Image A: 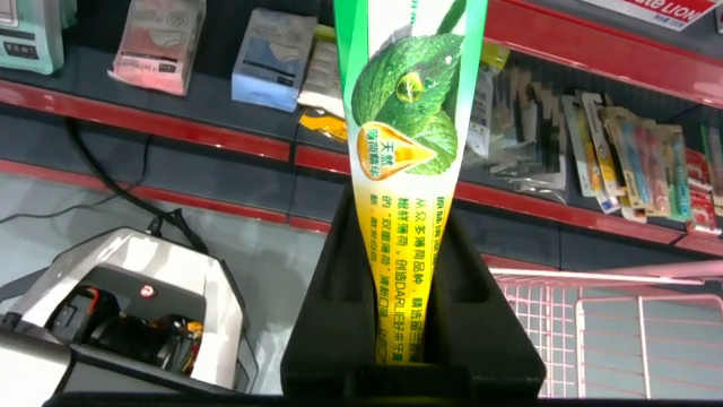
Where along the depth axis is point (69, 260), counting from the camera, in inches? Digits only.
34.9
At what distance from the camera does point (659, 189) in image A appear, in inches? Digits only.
31.1
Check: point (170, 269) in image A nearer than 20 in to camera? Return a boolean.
False
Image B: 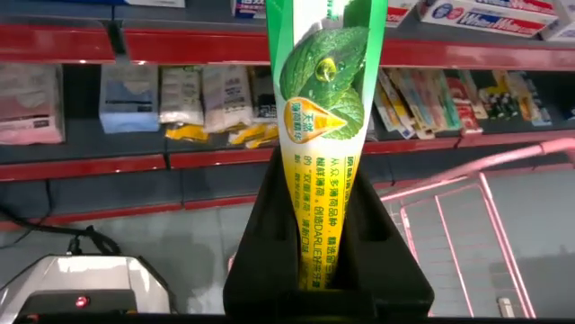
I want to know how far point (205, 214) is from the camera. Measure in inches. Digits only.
46.5
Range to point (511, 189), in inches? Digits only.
61.7
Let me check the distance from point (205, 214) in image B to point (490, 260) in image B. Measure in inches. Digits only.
55.3
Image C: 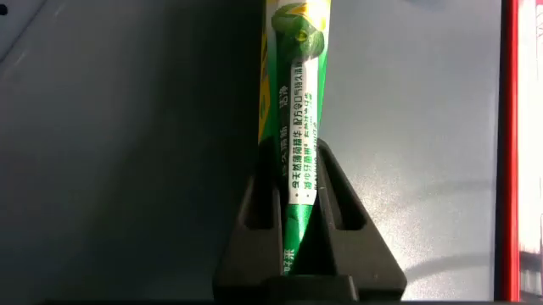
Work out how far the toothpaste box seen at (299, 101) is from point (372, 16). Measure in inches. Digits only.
4.7
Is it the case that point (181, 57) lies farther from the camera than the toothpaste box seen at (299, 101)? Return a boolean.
True
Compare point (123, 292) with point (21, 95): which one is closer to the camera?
point (123, 292)
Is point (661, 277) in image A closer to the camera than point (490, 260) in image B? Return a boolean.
True
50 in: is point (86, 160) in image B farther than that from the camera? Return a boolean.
False
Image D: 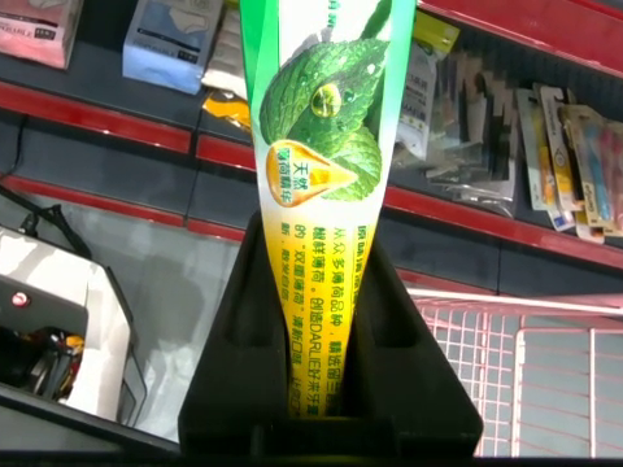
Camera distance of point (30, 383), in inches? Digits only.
30.7
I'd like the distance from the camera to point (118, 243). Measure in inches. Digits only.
42.5
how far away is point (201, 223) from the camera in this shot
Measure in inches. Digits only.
41.5
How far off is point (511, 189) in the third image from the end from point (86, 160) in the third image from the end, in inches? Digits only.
75.2
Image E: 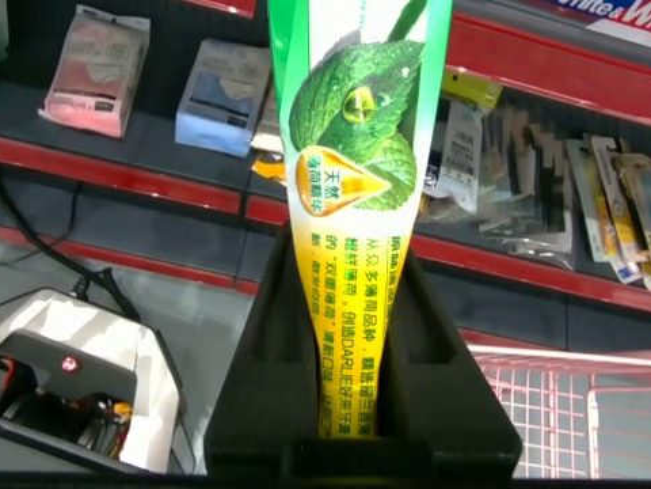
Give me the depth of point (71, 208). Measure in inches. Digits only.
40.7
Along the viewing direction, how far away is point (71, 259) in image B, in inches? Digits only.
35.5
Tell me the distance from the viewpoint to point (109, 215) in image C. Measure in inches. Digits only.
5.5
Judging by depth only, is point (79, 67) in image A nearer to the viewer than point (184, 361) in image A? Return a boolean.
True
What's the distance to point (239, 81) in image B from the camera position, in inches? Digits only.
28.1
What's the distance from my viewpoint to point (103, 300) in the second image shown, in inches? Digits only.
33.7
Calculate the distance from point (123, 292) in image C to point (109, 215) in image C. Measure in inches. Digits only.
1.5
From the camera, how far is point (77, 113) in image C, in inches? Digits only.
6.1
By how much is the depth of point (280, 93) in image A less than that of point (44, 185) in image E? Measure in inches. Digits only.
13.8
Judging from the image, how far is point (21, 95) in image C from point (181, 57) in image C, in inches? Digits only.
3.6
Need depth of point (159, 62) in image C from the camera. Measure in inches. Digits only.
6.5
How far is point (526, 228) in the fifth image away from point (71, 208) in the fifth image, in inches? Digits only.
38.9
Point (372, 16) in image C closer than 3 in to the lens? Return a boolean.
False
